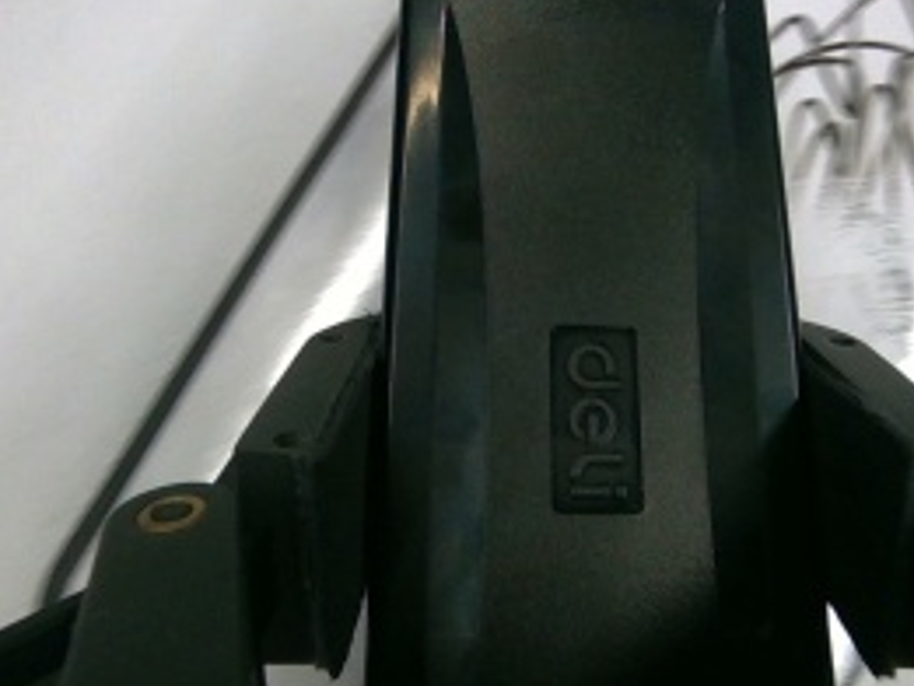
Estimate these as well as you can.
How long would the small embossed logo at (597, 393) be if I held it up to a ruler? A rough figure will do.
It comes to about 2 centimetres.
